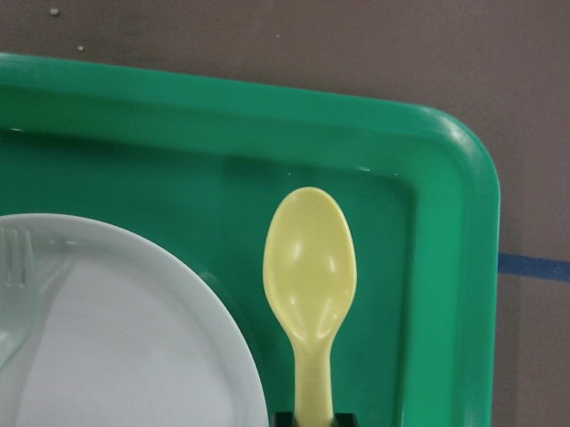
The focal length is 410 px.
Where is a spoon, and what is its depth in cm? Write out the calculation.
Position in the image: (311, 268)
Edge pixels: (270, 306), (351, 306)
Apparent size = 351 - 270 = 81 px
Actual size ≈ 3.1 cm
Distance = focal length · actual size / apparent size = 410 · 3.1 / 81 = 15.7 cm
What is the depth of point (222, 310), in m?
0.165
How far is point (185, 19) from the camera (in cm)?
20.6
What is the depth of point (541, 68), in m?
0.214
